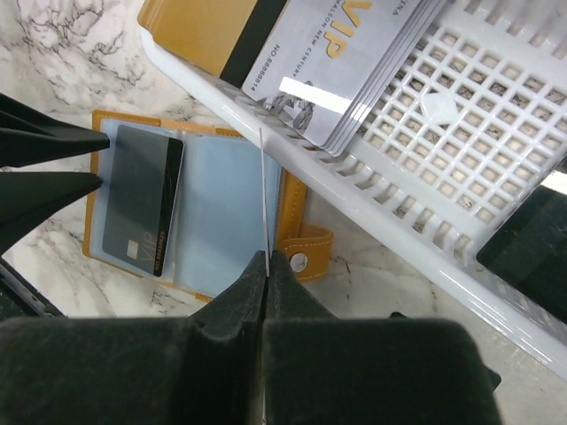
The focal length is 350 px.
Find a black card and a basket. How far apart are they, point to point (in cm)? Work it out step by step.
Black card: pixel (146, 164), depth: about 21.1 cm
Basket: pixel (431, 189), depth: about 15.5 cm
Difference in the image plane: about 15.1 cm
Depth difference = 21.1 - 15.5 = 5.6 cm
Distance = sqrt(difference in the image plane^2 + depth difference^2) = sqrt(15.1^2 + 5.6^2) = 16.1 cm
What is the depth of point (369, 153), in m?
0.164
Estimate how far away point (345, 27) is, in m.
0.153
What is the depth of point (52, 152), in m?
0.172
